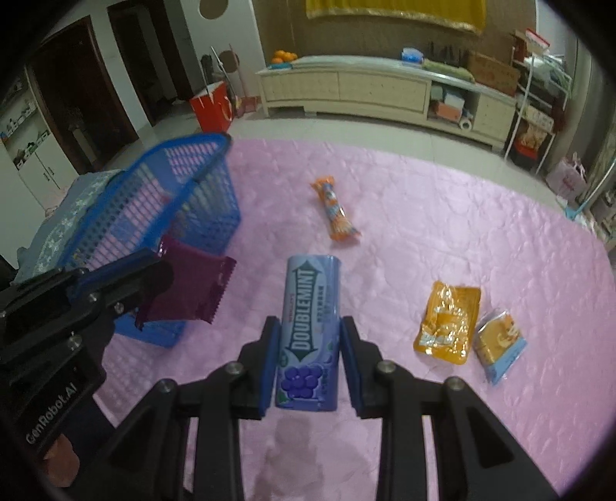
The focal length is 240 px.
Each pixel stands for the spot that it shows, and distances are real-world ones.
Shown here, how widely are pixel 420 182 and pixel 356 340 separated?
321mm

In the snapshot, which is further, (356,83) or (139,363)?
(356,83)

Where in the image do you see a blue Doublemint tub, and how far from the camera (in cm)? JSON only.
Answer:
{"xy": [310, 332], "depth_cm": 10.2}

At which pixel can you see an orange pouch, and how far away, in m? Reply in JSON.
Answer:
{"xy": [447, 324], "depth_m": 0.204}

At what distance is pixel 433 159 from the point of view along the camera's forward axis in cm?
101.6

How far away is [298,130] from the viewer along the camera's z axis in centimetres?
127.1

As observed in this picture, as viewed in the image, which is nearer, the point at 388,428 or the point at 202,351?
the point at 388,428

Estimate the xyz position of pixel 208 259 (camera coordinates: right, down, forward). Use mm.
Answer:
(-64, -2, 141)

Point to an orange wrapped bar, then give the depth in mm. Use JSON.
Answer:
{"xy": [335, 210], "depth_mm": 278}

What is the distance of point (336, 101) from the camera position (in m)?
1.223

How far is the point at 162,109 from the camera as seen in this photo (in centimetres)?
239.0

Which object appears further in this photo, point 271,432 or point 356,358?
point 271,432

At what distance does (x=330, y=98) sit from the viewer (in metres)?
1.215

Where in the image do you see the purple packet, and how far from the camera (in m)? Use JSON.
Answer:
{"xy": [189, 289], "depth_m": 0.134}

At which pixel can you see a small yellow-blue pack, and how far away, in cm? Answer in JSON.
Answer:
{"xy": [499, 347], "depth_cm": 16.9}

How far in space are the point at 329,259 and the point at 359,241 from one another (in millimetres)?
172

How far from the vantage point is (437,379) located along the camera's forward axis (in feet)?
0.606

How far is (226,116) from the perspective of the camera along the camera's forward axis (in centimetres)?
139.8

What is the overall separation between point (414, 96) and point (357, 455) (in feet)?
5.015

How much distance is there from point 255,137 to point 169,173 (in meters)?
1.191

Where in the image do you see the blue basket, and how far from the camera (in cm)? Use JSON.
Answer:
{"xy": [185, 154], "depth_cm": 26.8}

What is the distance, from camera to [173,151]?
10.53 inches

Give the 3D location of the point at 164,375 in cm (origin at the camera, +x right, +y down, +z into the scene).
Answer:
(-16.8, 13.1, 21.3)
